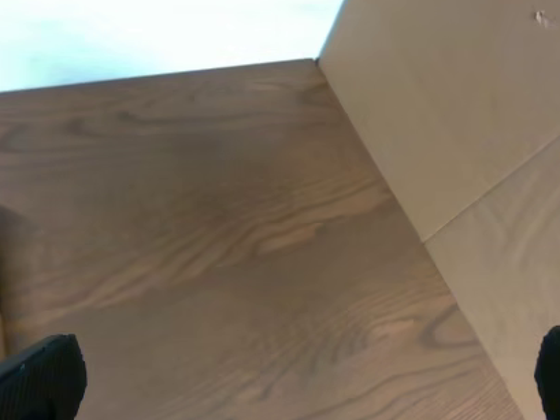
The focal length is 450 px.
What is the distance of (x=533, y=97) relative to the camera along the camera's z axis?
0.500m

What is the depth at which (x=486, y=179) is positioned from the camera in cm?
58.8

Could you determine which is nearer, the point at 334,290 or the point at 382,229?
the point at 334,290

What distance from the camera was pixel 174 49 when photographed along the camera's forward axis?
0.718m

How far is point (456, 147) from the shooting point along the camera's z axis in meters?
0.620

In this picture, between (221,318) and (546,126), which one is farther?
(221,318)

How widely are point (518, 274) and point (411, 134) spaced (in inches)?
10.22

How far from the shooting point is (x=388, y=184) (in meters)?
0.778

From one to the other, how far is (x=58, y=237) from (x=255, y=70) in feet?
1.469

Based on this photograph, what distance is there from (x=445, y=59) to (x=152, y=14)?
0.420 metres

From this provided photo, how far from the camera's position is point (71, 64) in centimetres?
66.3

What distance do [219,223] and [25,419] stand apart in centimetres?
57.4

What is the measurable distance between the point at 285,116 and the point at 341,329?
1.240 feet

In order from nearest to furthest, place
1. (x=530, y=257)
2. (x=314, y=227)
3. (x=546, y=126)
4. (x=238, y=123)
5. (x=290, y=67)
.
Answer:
(x=546, y=126) → (x=530, y=257) → (x=314, y=227) → (x=238, y=123) → (x=290, y=67)

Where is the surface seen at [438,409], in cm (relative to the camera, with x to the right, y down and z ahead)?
(22.1, 27.8, 60.8)

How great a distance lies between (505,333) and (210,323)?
419 millimetres

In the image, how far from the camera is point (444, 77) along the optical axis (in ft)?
1.988

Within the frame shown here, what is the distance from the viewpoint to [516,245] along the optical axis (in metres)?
0.570

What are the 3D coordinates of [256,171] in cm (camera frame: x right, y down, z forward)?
(-3.6, -6.1, 71.2)

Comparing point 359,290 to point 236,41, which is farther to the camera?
point 236,41

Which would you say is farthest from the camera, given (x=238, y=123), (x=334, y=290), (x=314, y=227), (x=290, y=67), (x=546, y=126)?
(x=290, y=67)

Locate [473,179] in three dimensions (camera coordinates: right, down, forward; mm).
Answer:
(270, -42, 607)

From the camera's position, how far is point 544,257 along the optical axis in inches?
21.25
